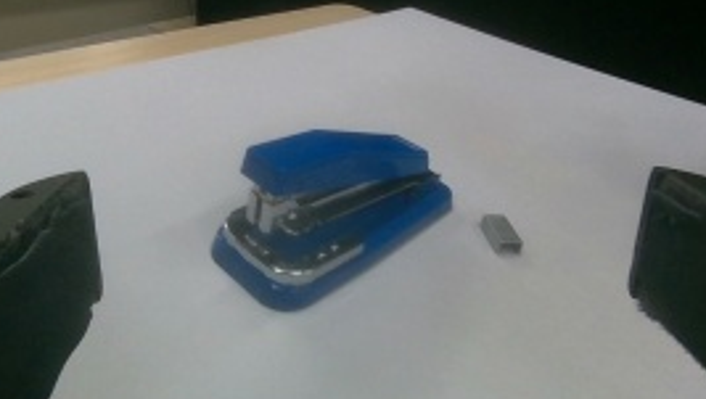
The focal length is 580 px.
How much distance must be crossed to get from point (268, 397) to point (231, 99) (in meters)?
0.25

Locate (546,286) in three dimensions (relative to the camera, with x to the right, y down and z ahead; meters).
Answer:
(0.092, 0.041, 0.287)

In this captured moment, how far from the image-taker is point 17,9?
137.6 cm

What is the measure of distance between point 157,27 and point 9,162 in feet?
5.17

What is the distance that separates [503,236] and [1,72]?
392mm

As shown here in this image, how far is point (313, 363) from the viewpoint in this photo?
8.79 inches

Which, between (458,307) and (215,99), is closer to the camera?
(458,307)

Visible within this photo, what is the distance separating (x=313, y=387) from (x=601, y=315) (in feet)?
0.47

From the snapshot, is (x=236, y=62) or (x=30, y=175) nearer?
(x=30, y=175)

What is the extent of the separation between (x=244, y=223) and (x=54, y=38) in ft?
4.99

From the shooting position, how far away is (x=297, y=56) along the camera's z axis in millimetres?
492

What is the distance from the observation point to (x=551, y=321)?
10.49 inches

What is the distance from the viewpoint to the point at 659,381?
0.25 metres

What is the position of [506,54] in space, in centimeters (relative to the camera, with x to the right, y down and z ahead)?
(15.4, -14.8, 58.5)

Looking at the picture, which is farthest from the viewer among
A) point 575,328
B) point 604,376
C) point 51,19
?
point 51,19

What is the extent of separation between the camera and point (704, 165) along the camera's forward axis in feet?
1.41

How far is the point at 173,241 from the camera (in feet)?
0.87

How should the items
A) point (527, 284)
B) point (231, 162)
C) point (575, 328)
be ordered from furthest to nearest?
1. point (231, 162)
2. point (527, 284)
3. point (575, 328)

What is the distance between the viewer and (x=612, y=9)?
2.643 feet

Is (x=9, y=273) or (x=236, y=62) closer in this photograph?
(x=9, y=273)

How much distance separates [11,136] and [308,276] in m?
0.21

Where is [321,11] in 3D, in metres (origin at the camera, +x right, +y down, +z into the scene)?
(-0.039, -0.228, 0.681)

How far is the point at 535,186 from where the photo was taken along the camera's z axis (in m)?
0.37
